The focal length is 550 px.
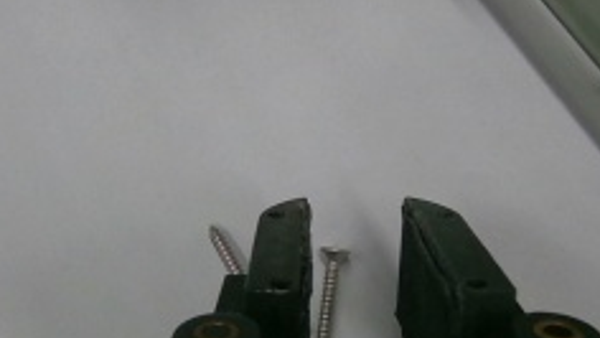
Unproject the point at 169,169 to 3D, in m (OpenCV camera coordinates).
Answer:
(-0.032, 0.000, 0.135)

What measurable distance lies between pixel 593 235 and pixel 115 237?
0.110 meters

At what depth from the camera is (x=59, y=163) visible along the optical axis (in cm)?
13.8

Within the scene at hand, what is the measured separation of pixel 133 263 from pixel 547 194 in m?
0.097

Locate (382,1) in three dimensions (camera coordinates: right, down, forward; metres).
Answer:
(0.021, -0.043, 0.144)

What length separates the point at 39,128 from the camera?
0.141 meters

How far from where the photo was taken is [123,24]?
0.487 feet

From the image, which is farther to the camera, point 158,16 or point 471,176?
point 158,16

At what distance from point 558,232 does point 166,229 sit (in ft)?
0.294

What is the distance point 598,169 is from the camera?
126mm

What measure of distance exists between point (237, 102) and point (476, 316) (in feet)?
0.281

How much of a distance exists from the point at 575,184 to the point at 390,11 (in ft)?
0.202

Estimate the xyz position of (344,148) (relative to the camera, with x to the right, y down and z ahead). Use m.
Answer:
(0.011, -0.005, 0.132)

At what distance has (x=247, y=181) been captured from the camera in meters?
0.132

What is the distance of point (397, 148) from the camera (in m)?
0.131

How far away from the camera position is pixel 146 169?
13.5 centimetres

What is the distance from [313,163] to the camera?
0.132 metres

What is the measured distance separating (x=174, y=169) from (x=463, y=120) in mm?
70

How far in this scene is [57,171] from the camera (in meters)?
0.137
